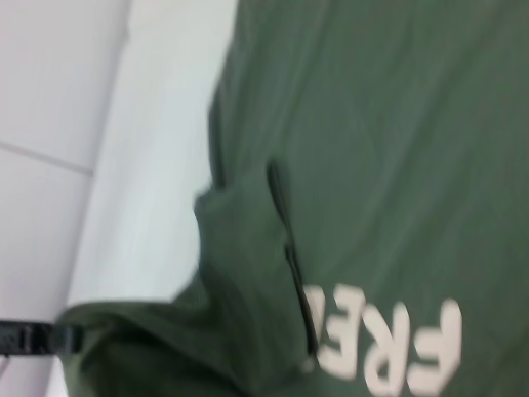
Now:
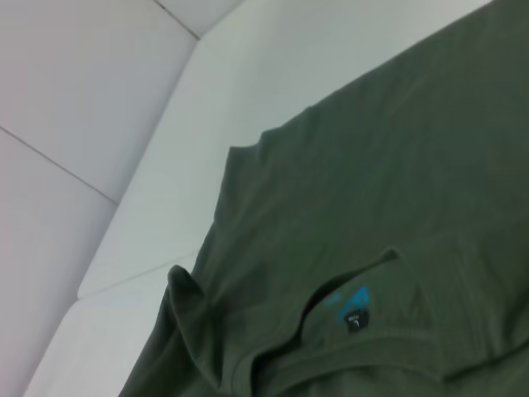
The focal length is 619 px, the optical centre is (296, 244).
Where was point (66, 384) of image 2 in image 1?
[141, 121]
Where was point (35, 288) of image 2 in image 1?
[87, 34]
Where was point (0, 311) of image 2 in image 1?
[60, 60]
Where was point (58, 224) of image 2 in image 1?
out of view
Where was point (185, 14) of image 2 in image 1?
out of view
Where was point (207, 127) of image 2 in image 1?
out of view
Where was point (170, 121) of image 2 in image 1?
out of view
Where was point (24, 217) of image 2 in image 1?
out of view
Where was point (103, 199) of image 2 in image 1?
out of view
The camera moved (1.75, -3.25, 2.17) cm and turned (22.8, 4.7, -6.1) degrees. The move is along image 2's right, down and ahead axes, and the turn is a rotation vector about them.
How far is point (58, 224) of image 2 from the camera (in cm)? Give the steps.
Match in image 1: out of view, so can't triangulate
Depth by eye ≈ 97.9 cm
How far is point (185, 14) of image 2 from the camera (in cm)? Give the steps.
Match in image 1: out of view, so can't triangulate
Depth by eye ≈ 119.6 cm
